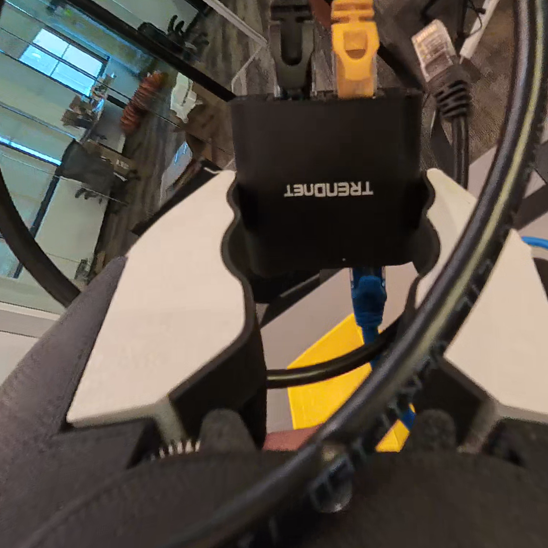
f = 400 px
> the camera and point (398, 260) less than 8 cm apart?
No.
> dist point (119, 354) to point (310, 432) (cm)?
73.7
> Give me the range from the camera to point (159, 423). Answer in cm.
6.9
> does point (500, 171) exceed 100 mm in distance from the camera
No.
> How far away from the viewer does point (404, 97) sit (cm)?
9.9
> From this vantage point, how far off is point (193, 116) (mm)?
3929
